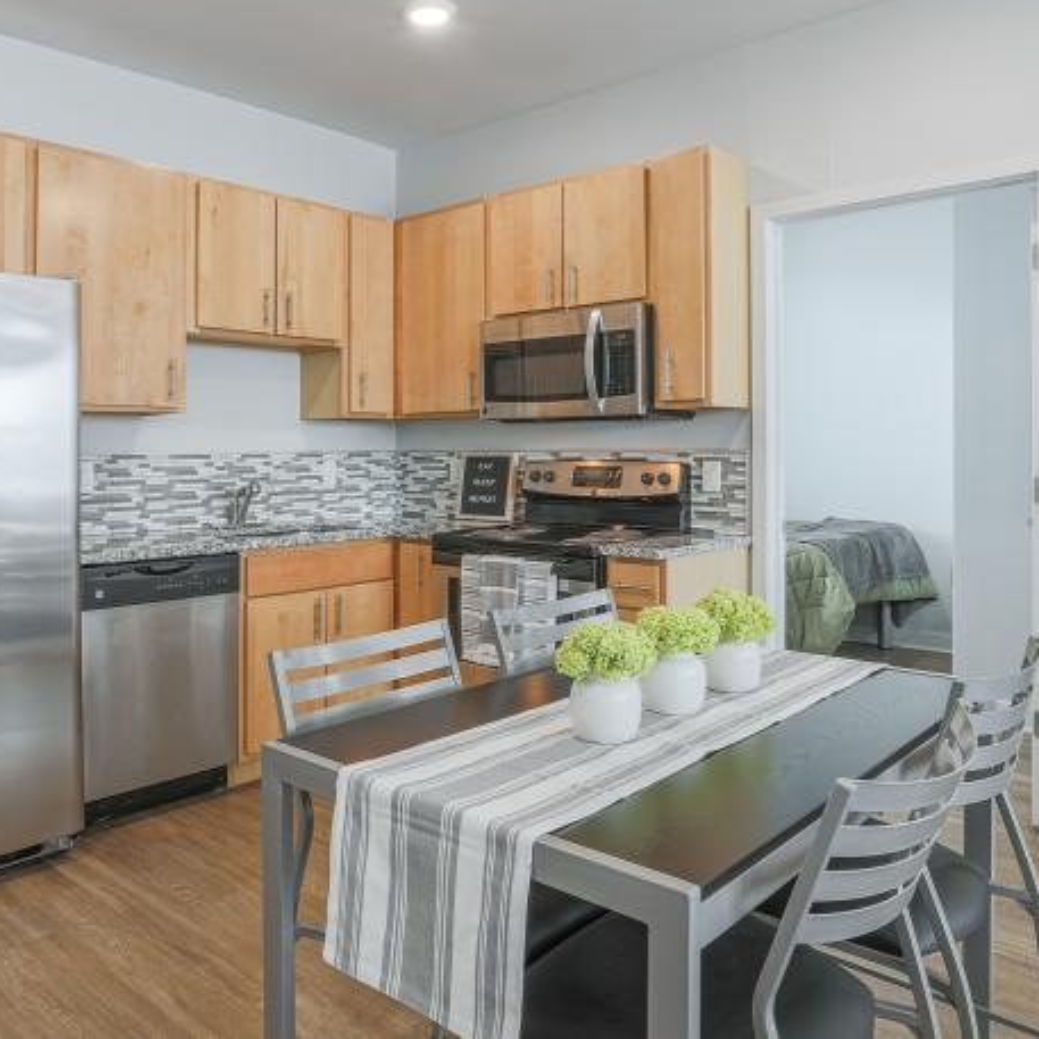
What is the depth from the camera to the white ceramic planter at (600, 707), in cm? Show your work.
Edge pixels: (568, 708), (642, 708)
Real size parallel to the image plane ≈ 12.2 cm
Size in the image = 642 - 568 = 74 px
Focal length ≈ 990 px
Depth = focal length · real size / size in the image = 990 · 12.2 / 74 = 163.2 cm
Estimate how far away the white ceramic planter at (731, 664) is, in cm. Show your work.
Edge pixels: (706, 666), (763, 666)
Real size parallel to the image plane ≈ 11.1 cm
Size in the image = 763 - 706 = 57 px
Depth = focal length · real size / size in the image = 990 · 11.1 / 57 = 192.8 cm
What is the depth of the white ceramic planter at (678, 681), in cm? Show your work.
Edge pixels: (642, 685), (707, 685)
Real size parallel to the image plane ≈ 11.7 cm
Size in the image = 707 - 642 = 65 px
Depth = focal length · real size / size in the image = 990 · 11.7 / 65 = 178.2 cm
